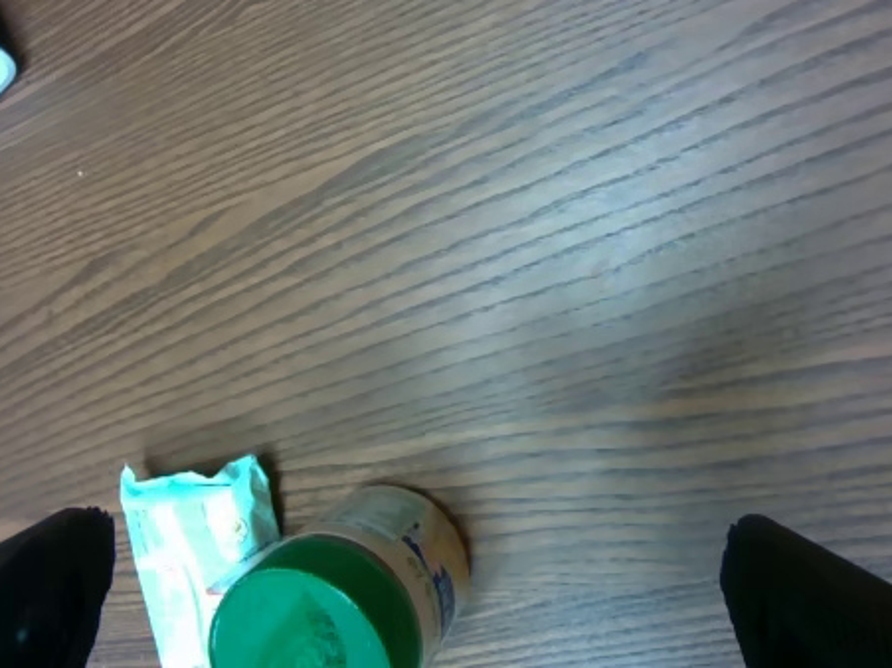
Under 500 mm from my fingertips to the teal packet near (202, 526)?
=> yes
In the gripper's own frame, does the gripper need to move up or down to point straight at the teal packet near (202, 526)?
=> down
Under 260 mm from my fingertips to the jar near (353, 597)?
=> yes
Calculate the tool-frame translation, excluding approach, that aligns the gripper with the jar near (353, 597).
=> 20 mm left, 84 mm down
